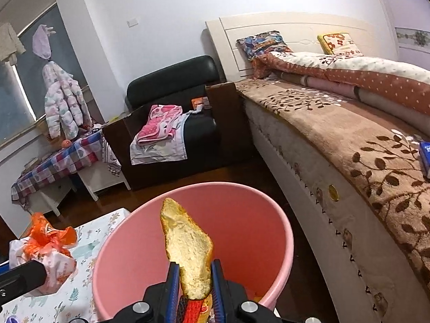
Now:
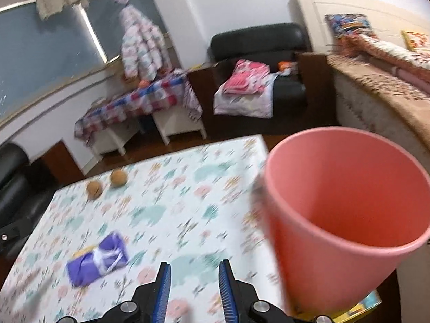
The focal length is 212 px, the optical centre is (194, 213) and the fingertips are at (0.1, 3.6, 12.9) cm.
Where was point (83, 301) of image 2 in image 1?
out of view
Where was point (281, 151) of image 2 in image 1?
[116, 237]
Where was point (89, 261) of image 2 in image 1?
out of view
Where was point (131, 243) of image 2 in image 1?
out of view
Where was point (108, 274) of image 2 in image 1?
out of view
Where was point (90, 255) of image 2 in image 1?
out of view
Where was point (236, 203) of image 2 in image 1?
[90, 285]
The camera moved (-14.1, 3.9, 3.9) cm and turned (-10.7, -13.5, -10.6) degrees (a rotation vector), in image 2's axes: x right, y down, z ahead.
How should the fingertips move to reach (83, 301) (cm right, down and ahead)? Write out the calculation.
In image 1: out of view, so can't triangulate
Depth ≈ 22.1 cm
Right of the camera ≈ -13.8 cm
Down from the camera ≈ 11.0 cm
Offset = (right, down, depth) - fingertips = (-13.8, 11.0, 22.1) - (0.1, 3.6, 12.9) = (-13.9, 7.4, 9.2) cm
Between the fingers? no
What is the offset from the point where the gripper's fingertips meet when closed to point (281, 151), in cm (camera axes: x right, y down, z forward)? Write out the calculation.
In image 1: (116, 237)
Lens distortion: too large to triangulate
Depth ≈ 25.0 cm
Right of the camera ≈ 11.4 cm
Down from the camera ≈ -8.0 cm
Offset = (right, down, depth) - fingertips = (11.4, -8.0, 25.0) - (0.1, 3.6, 12.9) = (11.3, -11.6, 12.1) cm
Between the fingers? no
